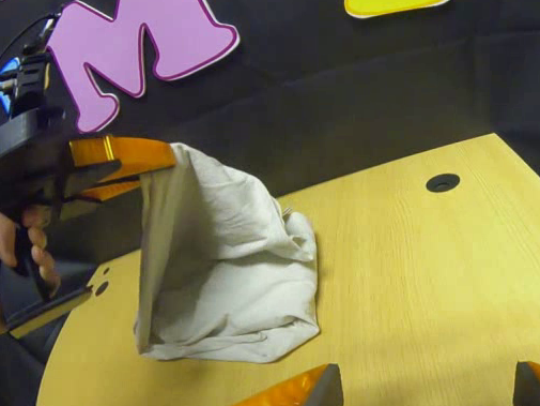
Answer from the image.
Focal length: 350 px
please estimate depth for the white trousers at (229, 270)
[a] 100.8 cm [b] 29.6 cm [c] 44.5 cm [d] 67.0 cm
c
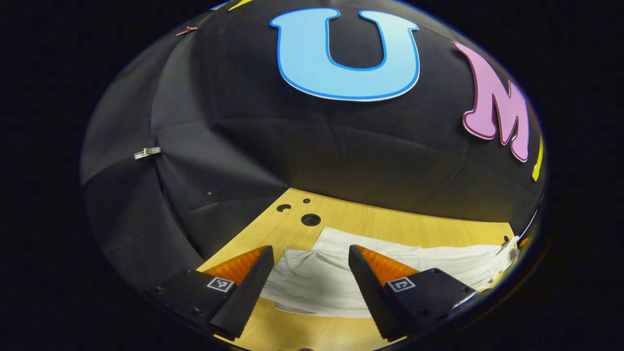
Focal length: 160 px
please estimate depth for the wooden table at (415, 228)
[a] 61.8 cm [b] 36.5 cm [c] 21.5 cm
b
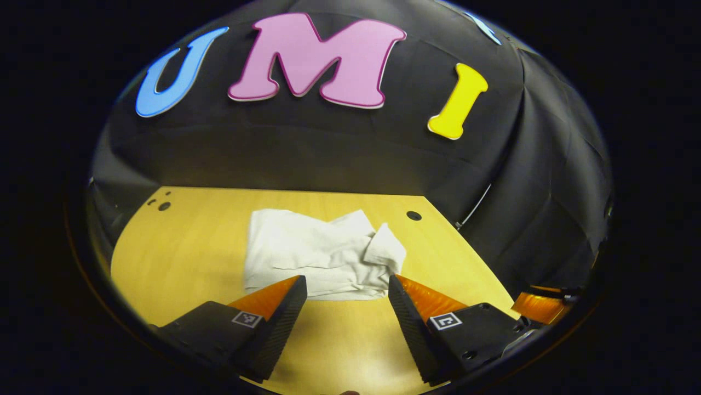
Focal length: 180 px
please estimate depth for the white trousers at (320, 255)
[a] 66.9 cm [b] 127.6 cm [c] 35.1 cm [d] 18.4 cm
c
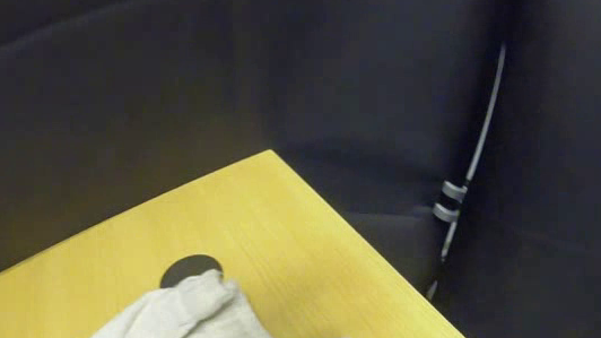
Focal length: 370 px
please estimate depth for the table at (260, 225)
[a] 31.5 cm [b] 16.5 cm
a
